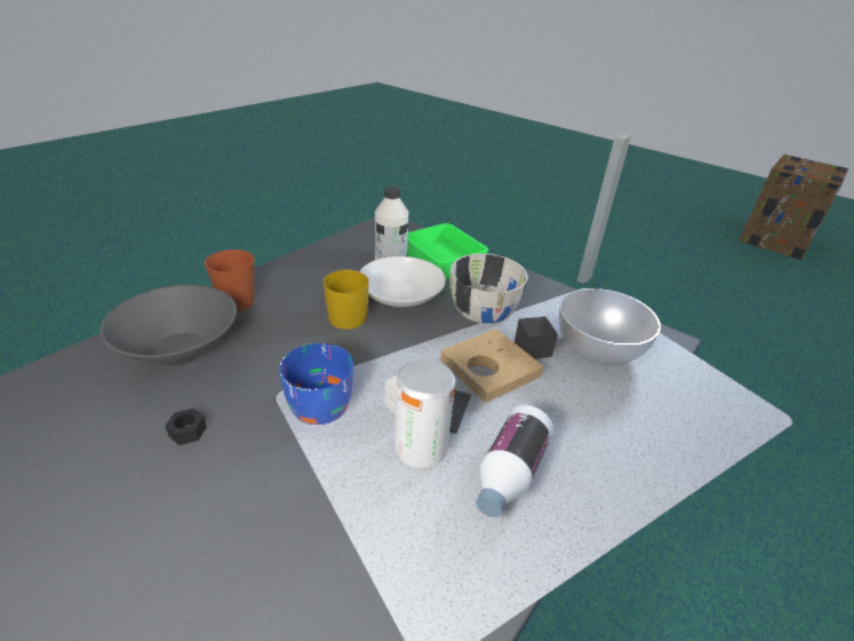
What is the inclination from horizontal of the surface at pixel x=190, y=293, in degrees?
54

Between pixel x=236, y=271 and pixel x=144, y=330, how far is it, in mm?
158

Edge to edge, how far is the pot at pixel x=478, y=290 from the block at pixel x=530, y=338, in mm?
41

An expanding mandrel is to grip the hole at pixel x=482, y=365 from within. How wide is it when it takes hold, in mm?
47

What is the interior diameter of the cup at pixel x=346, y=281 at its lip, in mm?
70

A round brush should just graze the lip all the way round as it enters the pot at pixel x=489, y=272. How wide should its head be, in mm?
125

